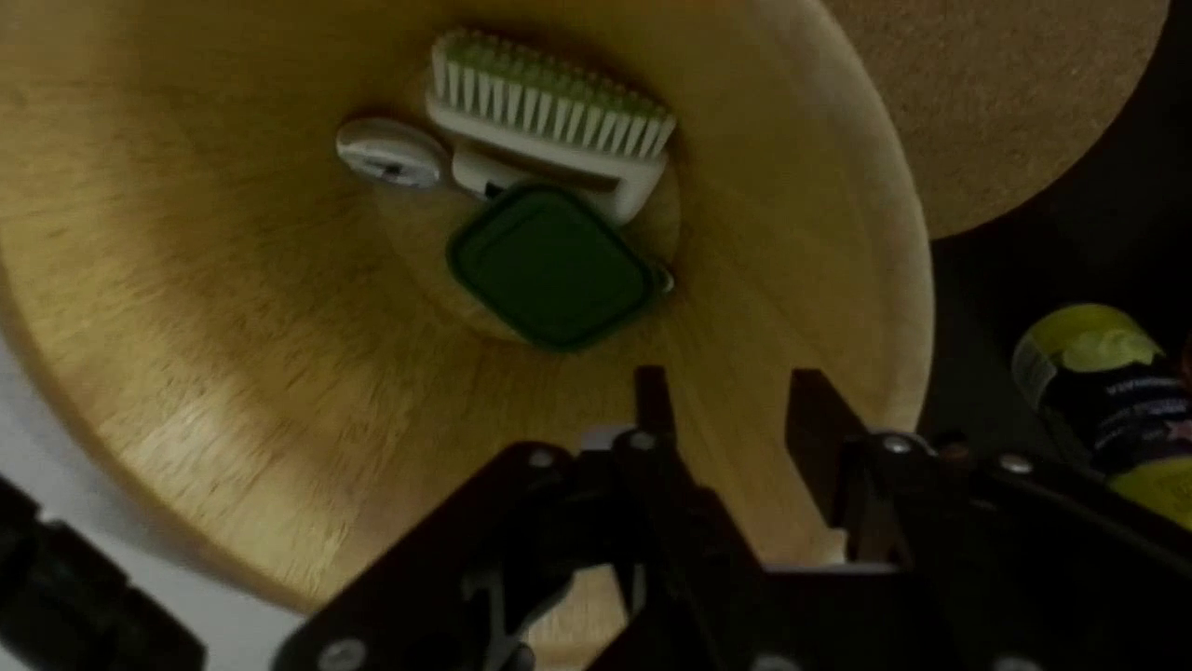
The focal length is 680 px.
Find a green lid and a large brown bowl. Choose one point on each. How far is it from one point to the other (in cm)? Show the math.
Green lid: at (555, 267), depth ≈ 33.8 cm
Large brown bowl: at (278, 446), depth ≈ 31.2 cm
Gap across the image ≈ 15.1 cm
Depth gap = 33.8 − 31.2 = 2.6 cm
Total distance = √(gap across the image² + depth gap²) = √(15.1² + 2.6²) = 15.3 cm
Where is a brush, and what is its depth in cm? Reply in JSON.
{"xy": [555, 107], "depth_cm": 28.3}
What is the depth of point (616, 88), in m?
0.29
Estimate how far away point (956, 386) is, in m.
0.36
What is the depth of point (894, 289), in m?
0.19
